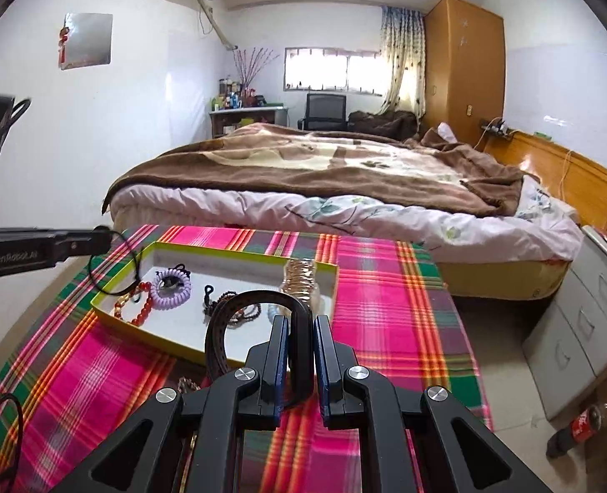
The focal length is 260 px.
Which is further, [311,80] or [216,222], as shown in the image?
[311,80]

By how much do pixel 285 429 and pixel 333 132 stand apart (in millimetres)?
1921

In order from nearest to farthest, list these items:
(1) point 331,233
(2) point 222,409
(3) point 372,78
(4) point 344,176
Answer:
(2) point 222,409 → (1) point 331,233 → (4) point 344,176 → (3) point 372,78

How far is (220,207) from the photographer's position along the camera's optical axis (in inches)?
28.07

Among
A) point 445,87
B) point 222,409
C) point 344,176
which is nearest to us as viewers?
point 222,409

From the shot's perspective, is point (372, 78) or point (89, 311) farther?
point (372, 78)

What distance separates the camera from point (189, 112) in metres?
1.988

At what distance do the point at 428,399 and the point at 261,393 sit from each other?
52 millimetres

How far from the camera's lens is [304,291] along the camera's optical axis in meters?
0.237

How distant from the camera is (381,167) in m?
1.095

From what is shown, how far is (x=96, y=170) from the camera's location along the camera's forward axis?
114.0 centimetres

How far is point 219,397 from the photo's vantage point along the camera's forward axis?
63 millimetres

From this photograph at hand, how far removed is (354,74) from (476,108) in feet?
4.603

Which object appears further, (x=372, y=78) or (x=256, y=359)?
(x=372, y=78)

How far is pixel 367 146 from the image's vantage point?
61.49 inches

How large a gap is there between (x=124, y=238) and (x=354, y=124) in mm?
2424

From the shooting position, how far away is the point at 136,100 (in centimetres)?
131.7

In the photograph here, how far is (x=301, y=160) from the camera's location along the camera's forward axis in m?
1.073

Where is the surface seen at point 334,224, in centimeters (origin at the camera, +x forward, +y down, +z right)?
(66.1, -5.7, 7.9)

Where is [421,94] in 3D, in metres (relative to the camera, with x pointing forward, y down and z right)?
(2.142, -1.611, 1.240)

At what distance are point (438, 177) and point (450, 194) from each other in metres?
0.266

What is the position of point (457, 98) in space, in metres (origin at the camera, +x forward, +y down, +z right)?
(1.557, -1.225, 1.260)

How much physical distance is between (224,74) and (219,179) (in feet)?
8.193
